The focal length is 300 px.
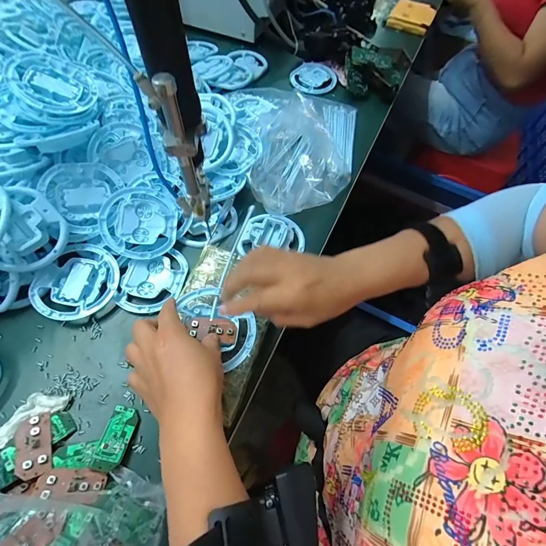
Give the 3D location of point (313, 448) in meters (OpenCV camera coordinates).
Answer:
(0.052, 0.221, 0.382)

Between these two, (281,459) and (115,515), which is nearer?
(115,515)

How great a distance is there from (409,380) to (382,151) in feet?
3.559

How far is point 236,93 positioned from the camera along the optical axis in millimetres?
642

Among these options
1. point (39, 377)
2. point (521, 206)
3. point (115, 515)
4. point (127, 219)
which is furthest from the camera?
point (127, 219)

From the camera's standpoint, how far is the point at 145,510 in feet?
0.960

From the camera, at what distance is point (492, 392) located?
0.554 feet

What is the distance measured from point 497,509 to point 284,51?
2.794 ft

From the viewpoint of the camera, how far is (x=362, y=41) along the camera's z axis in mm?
732

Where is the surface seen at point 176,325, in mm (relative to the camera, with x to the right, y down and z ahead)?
(-91, 49, 284)

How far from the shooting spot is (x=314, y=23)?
815 millimetres

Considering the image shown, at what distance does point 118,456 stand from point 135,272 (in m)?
0.221

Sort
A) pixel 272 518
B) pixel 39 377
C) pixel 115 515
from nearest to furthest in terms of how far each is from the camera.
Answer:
pixel 272 518 < pixel 115 515 < pixel 39 377

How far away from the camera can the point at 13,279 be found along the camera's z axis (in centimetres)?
37.6

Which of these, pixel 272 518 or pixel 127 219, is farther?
pixel 127 219

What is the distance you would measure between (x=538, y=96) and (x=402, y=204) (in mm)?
470

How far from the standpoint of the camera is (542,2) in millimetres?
707

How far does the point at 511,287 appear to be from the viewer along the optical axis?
0.203 meters

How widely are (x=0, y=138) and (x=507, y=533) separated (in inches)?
24.68

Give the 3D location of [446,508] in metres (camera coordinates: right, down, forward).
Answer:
(0.083, 0.113, 0.146)

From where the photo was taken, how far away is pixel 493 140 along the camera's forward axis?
97.8 cm

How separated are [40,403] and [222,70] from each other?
0.679 m
